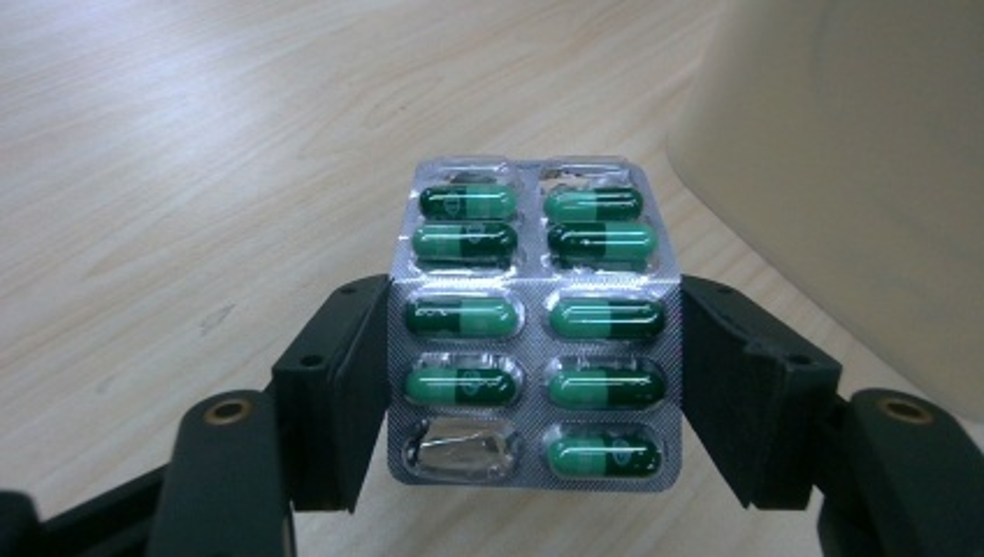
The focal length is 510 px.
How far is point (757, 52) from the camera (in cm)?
12.8
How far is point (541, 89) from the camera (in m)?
0.195
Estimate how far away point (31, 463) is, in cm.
12.8
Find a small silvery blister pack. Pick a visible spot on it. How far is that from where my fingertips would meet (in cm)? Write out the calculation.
Where the fingertips would meet: at (535, 312), depth ≈ 11.4 cm
Small silvery blister pack: at (537, 330), depth ≈ 9.3 cm
Ahead = object depth − fingertip depth = 9.3 − 11.4 = -2.1 cm
Right of the fingertips ≈ -0.1 cm
Down from the fingertips ≈ 0.2 cm
Distance = √(ahead² + right² + down²) = √((-2.1)² + (-0.1)² + 0.2²) = 2.1 cm
